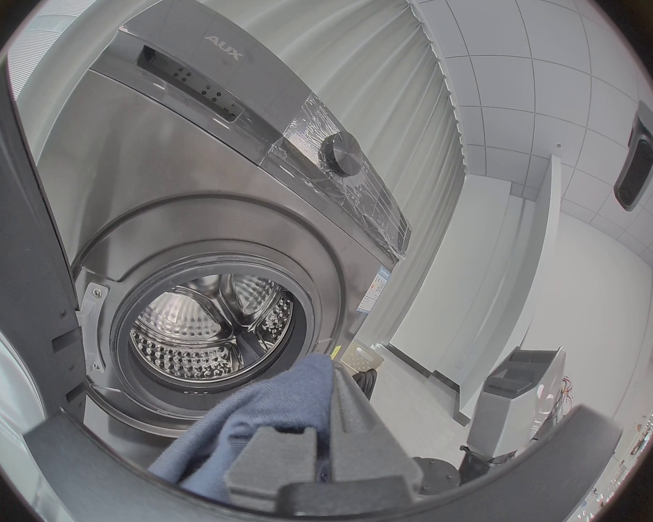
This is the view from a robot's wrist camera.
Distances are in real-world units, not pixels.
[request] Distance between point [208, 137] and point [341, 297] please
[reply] 12.4 in.
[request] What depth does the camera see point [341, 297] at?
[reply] 13.8 in.
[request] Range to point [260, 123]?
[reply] 6.0 in.
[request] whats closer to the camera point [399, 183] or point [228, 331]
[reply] Point [228, 331].
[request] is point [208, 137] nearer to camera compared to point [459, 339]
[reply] Yes.
